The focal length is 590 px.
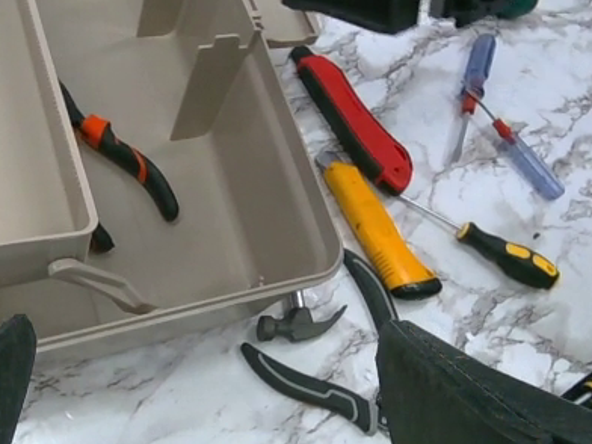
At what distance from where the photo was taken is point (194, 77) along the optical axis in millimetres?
389

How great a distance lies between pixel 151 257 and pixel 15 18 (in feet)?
0.579

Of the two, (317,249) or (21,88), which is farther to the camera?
(317,249)

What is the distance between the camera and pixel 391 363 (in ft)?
0.447

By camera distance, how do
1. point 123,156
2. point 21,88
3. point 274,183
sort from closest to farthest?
point 21,88 < point 274,183 < point 123,156

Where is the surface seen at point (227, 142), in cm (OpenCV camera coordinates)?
(-5.0, -5.7, 42.8)

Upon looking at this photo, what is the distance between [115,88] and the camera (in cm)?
45.0

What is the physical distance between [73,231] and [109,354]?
5.41 inches

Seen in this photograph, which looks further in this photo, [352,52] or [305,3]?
[352,52]

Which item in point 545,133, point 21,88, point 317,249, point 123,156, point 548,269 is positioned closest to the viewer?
point 21,88

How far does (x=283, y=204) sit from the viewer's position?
1.209 ft

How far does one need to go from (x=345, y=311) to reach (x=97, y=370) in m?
0.181

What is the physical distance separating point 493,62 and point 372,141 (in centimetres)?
20.4

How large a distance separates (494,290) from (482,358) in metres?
0.060

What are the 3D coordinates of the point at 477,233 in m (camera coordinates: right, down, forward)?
(0.144, 0.010, 0.490)

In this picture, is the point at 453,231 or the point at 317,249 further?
the point at 453,231

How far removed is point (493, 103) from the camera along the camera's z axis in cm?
58.8

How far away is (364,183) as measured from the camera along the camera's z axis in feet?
1.559

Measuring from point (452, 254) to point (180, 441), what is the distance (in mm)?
263

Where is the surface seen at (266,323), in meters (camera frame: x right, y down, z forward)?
(-0.020, 0.069, 0.396)

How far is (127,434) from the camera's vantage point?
346mm

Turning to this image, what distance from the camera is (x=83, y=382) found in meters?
0.350

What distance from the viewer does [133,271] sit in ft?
1.284
